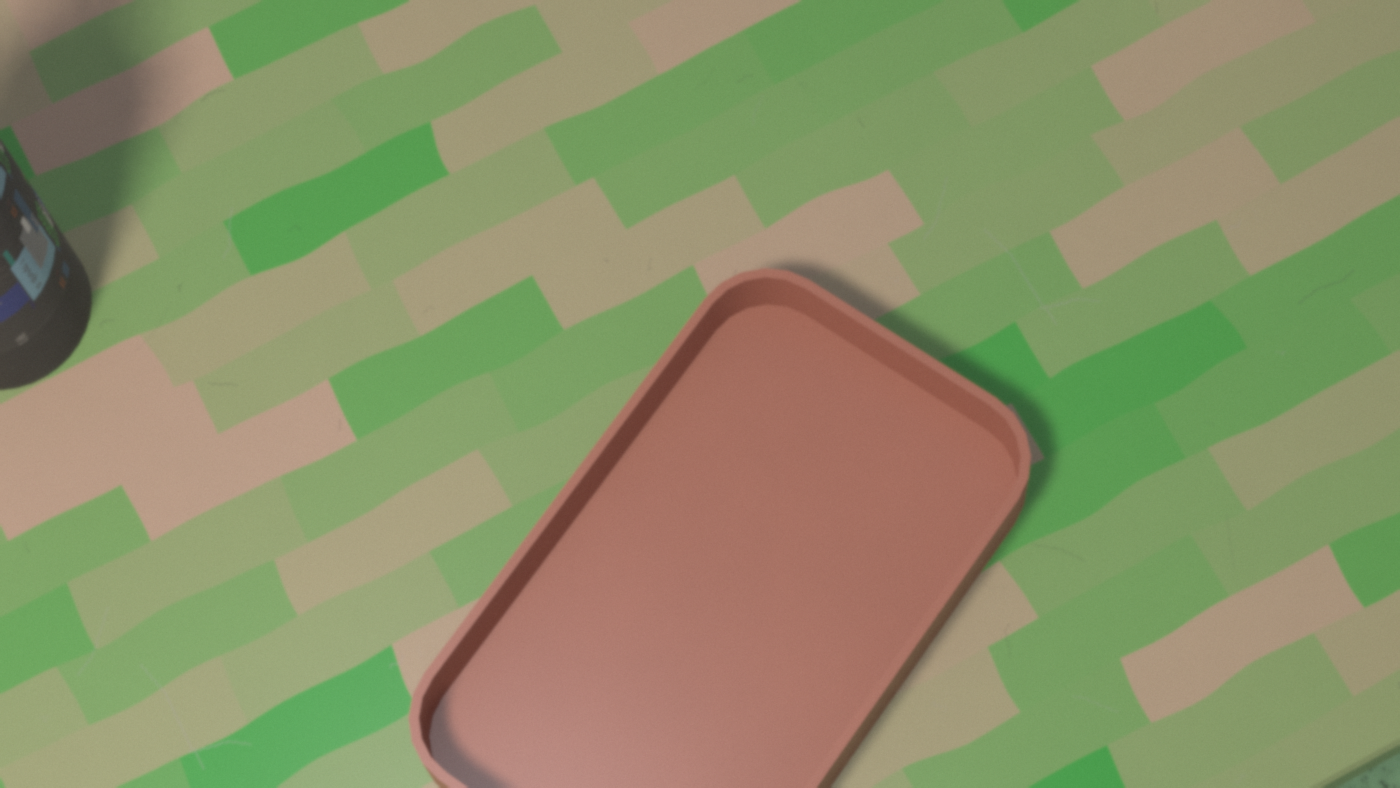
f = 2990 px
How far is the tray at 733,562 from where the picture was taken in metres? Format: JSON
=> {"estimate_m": 1.24}
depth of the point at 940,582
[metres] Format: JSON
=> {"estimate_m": 1.23}
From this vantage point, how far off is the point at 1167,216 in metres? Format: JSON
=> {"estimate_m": 1.28}
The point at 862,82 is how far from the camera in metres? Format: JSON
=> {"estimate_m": 1.31}
